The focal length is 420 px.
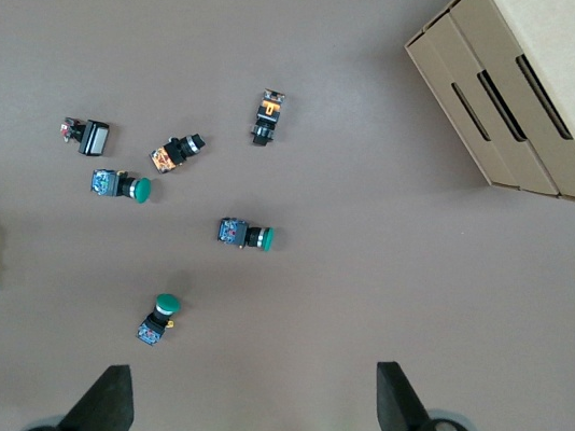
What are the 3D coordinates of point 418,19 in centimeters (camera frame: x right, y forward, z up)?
(18.4, 58.6, 27.5)

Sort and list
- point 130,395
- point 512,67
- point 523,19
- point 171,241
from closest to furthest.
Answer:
point 130,395 < point 523,19 < point 512,67 < point 171,241

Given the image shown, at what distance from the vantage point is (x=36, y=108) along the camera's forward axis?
61.5 cm

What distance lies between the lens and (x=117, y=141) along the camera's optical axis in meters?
0.621

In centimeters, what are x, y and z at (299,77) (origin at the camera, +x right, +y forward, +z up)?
(1.8, 60.2, 20.0)

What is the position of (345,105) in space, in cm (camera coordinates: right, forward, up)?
(8.3, 60.8, 16.0)

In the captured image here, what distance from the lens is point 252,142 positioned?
618mm

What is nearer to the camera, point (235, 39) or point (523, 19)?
point (523, 19)

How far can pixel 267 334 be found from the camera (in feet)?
2.191

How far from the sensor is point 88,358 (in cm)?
68.0

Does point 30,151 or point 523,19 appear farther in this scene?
point 30,151

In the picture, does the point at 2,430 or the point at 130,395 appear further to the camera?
the point at 2,430

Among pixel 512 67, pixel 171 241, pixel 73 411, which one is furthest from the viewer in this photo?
pixel 171 241

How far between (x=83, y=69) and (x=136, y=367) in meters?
0.475

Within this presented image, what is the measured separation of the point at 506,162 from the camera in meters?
0.521

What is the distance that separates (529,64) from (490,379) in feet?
1.710

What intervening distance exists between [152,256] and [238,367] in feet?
0.750

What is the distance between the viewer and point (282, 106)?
23.99 inches

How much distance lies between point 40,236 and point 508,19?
677 mm

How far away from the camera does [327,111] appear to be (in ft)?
1.999

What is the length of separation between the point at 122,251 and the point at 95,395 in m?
0.563

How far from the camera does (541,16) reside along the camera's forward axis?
0.349 m

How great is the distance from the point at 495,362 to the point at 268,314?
37.4 cm
